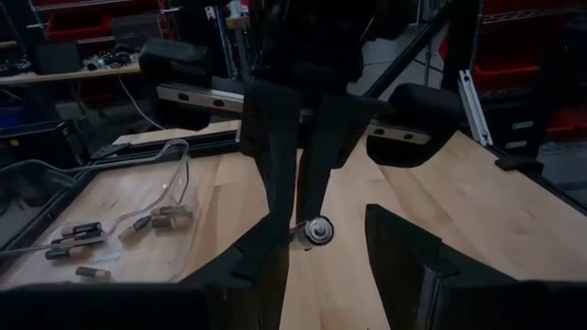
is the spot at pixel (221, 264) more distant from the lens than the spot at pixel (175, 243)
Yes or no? No
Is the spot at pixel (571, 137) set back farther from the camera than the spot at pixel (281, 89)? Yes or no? Yes
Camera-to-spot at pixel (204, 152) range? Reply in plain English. From the viewpoint of this photo, the spot at pixel (204, 152) is 60.0 centimetres away.
